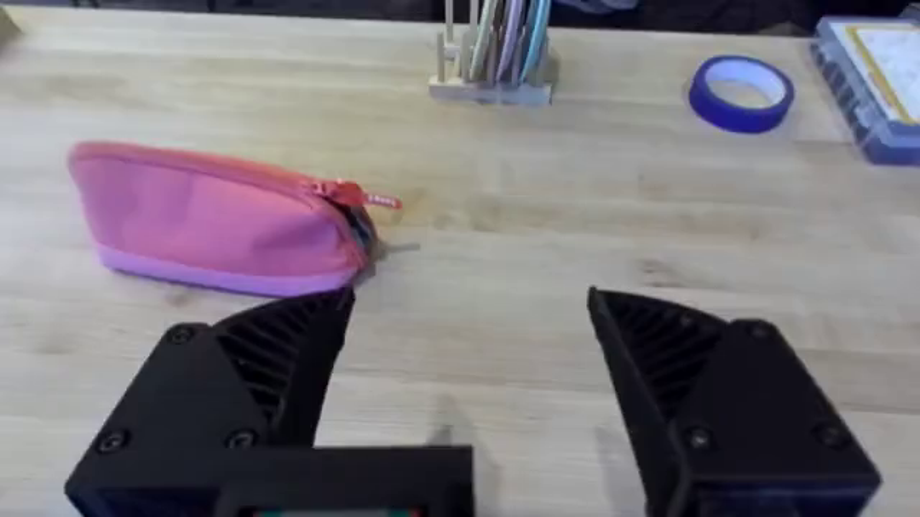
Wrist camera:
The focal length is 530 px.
(1) Estimate the camera's range to the bag.
Solution: About 38.4 cm.
(2) How long is the bag from one end to the other?
Solution: About 22.3 cm.
(3) Any idea how wide the bag is?
Solution: About 10.3 cm.
